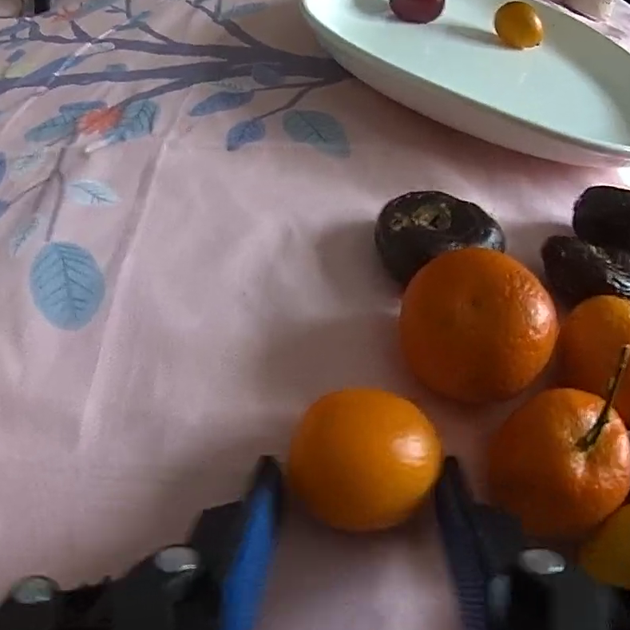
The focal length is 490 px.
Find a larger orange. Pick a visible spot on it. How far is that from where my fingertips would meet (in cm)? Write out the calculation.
Where the fingertips would meet: pixel (355, 470), depth ≈ 13.1 cm
Larger orange: pixel (477, 317), depth ≈ 12.5 cm
Ahead = object depth - fingertip depth = 12.5 - 13.1 = -0.6 cm
Right of the fingertips ≈ 3.2 cm
Down from the fingertips ≈ -4.1 cm
Total distance = √(ahead² + right² + down²) = √((-0.6)² + 3.2² + (-4.1)²) = 5.2 cm
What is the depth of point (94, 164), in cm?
18.5
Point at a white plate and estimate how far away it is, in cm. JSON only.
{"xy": [576, 97], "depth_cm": 27.2}
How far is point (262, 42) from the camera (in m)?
0.263
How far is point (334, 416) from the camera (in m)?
0.109
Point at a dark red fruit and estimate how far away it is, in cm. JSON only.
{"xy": [416, 0], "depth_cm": 27.9}
